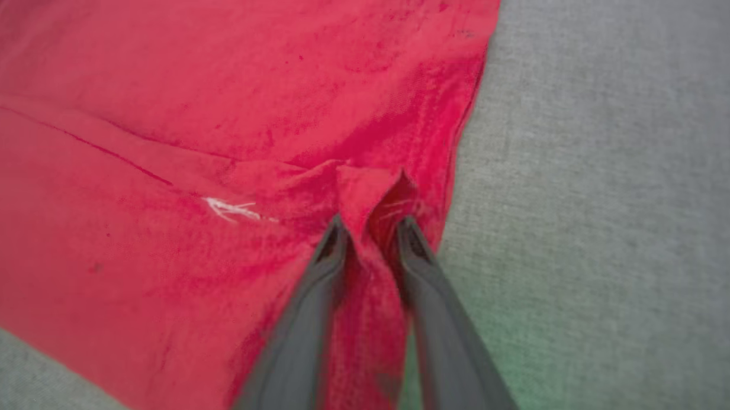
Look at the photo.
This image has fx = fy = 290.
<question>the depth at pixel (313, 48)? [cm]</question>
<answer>About 12.5 cm from the camera.</answer>
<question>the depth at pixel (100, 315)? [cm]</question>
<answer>About 9.8 cm from the camera.</answer>
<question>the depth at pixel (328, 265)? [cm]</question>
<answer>About 7.6 cm from the camera.</answer>
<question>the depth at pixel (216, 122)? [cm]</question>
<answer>About 11.6 cm from the camera.</answer>
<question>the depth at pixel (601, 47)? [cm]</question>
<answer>About 12.0 cm from the camera.</answer>
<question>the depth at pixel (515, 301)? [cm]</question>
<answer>About 9.0 cm from the camera.</answer>
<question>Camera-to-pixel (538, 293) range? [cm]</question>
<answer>I'd estimate 9.1 cm.</answer>
